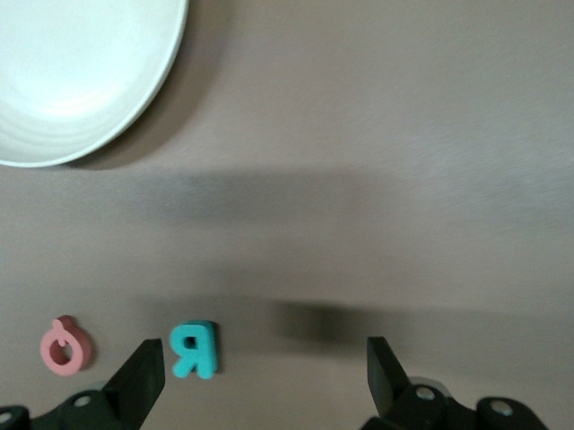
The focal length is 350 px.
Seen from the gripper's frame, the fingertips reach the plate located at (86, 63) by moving 111 millimeters to the left, 147 millimeters up and 63 millimeters forward.
